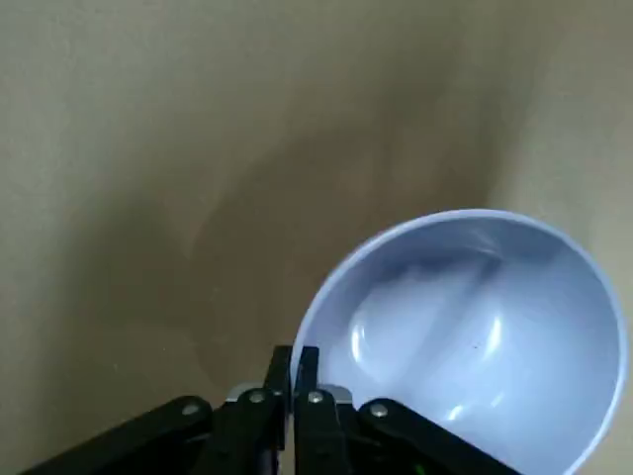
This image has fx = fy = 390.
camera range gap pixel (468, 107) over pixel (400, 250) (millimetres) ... 26
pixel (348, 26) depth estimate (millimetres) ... 163
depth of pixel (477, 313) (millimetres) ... 173
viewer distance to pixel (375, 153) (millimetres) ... 179
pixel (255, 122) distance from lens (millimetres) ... 166
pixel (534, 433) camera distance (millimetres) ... 163
